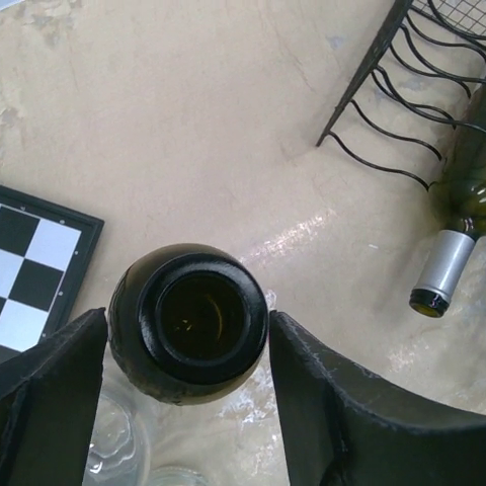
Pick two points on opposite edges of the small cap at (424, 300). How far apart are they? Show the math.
True span: about 2.8 cm
Edges: (411, 294), (445, 311)
Span in the image = sqrt((445 - 411)^2 + (311 - 294)^2) = 38 px
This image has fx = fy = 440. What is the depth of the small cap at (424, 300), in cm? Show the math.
Depth = focal length * true span / span in the image = 440 * 2.8 / 38 = 32.4 cm
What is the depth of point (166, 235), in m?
0.394
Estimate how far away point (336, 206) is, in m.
0.412
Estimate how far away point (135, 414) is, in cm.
36.4
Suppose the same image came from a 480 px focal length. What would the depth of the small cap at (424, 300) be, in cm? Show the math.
Depth = focal length * true span / span in the image = 480 * 2.8 / 38 = 35.4 cm
